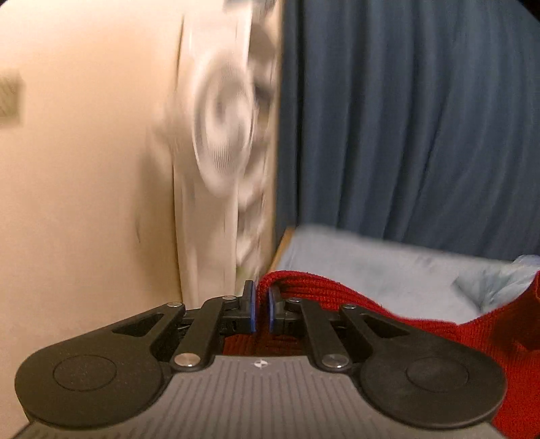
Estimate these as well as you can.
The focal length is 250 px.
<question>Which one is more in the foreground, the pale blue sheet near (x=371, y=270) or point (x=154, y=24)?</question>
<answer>point (x=154, y=24)</answer>
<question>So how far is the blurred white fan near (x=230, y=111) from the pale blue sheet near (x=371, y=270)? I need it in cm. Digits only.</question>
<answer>87.4</answer>
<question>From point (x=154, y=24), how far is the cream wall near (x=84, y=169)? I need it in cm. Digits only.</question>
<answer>48.3</answer>
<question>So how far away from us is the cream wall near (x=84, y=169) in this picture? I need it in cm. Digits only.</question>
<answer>48.1</answer>
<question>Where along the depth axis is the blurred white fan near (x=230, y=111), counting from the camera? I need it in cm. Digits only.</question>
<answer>55.1</answer>
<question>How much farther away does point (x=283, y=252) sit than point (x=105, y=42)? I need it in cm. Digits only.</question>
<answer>72.7</answer>
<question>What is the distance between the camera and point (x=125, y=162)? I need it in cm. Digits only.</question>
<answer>61.0</answer>
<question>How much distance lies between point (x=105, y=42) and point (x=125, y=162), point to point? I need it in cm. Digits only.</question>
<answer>34.7</answer>
